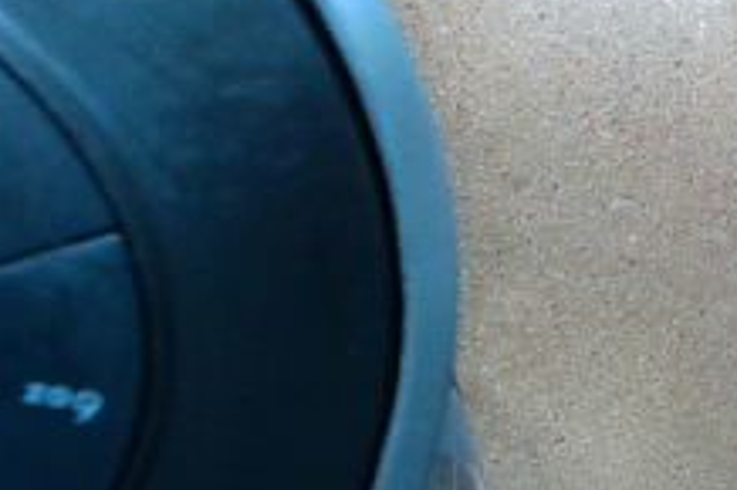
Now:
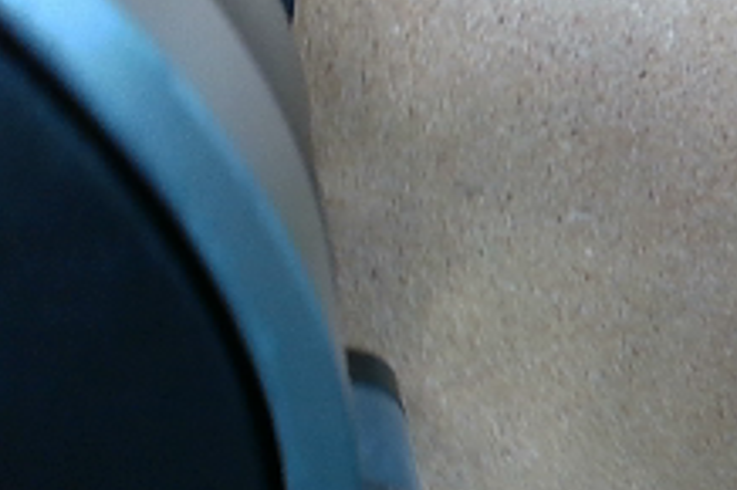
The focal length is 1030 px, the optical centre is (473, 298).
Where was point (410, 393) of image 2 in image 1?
[466, 381]
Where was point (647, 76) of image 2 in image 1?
[682, 64]
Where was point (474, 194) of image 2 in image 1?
[521, 185]
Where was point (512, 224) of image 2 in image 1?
[558, 213]
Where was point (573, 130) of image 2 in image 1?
[612, 119]
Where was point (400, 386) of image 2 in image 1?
[457, 374]
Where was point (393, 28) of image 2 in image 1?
[441, 28]
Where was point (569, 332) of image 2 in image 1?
[617, 318]
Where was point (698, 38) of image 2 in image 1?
[729, 27]
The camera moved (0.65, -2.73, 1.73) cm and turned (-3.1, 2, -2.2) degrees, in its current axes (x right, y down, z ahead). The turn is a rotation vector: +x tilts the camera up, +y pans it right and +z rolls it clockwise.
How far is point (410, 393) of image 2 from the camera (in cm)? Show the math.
Match in image 1: (466, 381)
Lens distortion: small
With the camera's turn undone = (466, 381) rotated by (3.1, -2, 2.2) degrees = (428, 324)
Parallax in y = 324 - 393 = -69 px
Pixels from centre = 324 - 298 = 26 px
Depth = (focal length * move down - pixels from centre * move ahead) / parallax = (1030 * (-2.73) - 26 * 1.73) / (-69) = (-2811.9 - 44.98) / (-69) = -2856.88 / (-69) = 41.4 cm
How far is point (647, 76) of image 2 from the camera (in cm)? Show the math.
Match in image 1: (682, 64)
Lens distortion: small
With the camera's turn undone = (682, 64) rotated by (3.1, -2, 2.2) degrees = (657, 14)
Parallax in y = 14 - 76 = -62 px
Pixels from centre = 14 - 298 = -284 px
Depth = (focal length * move down - pixels from centre * move ahead) / parallax = (1030 * (-2.73) - (-284) * 1.73) / (-62) = (-2811.9 - (-491.32)) / (-62) = -2320.58 / (-62) = 37.4 cm
